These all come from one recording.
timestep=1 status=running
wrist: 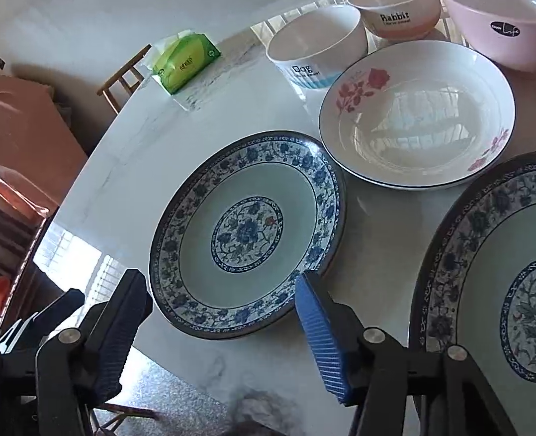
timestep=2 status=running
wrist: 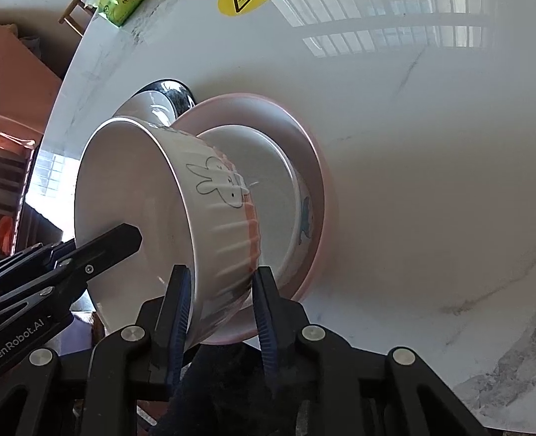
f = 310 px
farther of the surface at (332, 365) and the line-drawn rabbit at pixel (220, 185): line-drawn rabbit at pixel (220, 185)
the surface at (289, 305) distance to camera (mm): 98
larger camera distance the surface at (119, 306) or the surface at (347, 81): surface at (347, 81)
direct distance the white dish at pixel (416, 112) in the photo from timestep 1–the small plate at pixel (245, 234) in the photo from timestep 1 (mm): 188
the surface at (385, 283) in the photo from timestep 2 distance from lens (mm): 192
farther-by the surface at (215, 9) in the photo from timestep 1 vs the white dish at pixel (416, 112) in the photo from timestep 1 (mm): 892
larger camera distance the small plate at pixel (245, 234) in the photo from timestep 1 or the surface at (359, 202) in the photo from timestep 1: small plate at pixel (245, 234) in the photo from timestep 1
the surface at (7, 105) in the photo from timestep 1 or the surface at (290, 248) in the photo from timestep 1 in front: surface at (290, 248) in the photo from timestep 1
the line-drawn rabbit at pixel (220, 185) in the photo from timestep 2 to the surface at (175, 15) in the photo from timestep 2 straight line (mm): 416
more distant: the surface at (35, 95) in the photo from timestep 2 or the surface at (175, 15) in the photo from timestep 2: surface at (35, 95) in the photo from timestep 2
